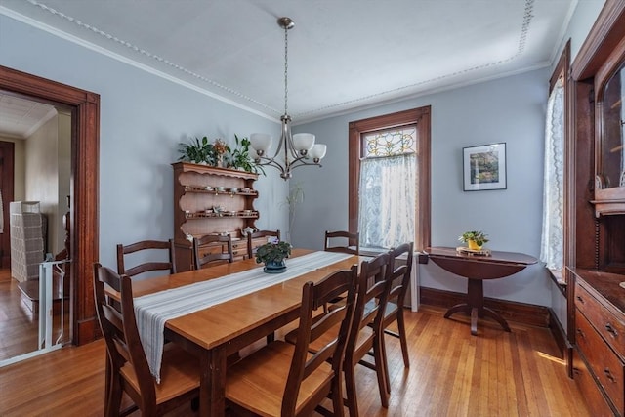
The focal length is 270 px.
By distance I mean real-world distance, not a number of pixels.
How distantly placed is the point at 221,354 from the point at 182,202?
236 centimetres

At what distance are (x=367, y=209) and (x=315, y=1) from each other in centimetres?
254

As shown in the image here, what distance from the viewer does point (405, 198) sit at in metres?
3.49

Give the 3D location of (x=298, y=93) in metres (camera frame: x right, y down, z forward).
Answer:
(-0.18, -1.44, 3.38)

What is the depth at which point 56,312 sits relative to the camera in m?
3.00

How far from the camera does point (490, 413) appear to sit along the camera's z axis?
157 centimetres

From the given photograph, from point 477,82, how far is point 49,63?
4043mm

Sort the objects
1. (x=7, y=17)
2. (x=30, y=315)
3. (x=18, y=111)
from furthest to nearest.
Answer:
(x=18, y=111), (x=30, y=315), (x=7, y=17)

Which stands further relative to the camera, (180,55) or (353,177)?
(353,177)

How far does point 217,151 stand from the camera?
317cm

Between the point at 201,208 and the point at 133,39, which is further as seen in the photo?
the point at 201,208

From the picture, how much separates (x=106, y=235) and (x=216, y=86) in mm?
1982

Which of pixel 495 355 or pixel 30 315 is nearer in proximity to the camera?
pixel 495 355

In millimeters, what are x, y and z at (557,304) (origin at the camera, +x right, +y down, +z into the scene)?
(2194, 858, 2426)

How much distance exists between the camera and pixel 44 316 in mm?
2236

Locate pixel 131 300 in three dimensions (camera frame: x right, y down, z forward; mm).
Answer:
(-655, 332, 979)

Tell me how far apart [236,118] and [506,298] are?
389 cm

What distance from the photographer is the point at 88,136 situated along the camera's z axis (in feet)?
7.63

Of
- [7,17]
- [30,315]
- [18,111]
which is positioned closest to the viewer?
[7,17]

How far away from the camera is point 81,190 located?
229 centimetres

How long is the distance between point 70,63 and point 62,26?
0.26 m

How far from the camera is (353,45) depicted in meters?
2.36

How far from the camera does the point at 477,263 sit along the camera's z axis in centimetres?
254
